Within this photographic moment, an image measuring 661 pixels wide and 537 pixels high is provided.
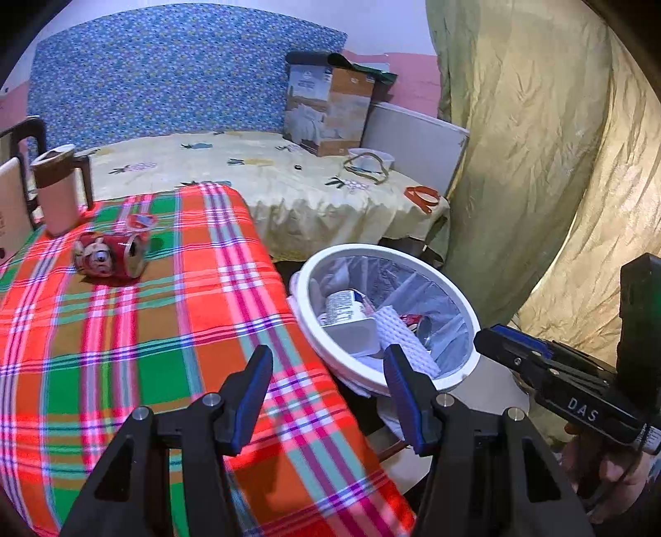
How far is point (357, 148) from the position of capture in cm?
121.1

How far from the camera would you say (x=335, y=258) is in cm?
35.4

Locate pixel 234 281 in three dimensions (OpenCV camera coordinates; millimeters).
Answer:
(-98, -3, 259)

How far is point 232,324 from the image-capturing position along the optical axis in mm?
218

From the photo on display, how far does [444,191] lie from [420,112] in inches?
17.99

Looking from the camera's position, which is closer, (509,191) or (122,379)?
(122,379)

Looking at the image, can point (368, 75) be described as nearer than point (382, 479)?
No

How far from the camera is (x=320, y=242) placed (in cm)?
73.8

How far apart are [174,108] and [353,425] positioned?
1518 millimetres

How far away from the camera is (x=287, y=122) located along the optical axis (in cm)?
126.7

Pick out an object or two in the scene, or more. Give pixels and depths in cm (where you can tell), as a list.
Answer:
- tan mug [56,190]
- plaid tabletop [165,330]: 19.0 cm
- cardboard box [328,110]: 102.0 cm

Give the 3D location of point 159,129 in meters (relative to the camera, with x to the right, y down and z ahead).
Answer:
(-0.891, -0.826, 0.949)

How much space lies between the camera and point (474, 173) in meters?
0.840

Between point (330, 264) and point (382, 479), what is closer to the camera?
point (382, 479)

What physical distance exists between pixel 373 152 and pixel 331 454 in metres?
1.329

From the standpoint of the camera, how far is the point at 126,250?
0.196 m

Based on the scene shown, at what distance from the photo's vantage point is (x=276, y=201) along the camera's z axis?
618 mm

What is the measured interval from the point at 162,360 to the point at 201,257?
142 millimetres
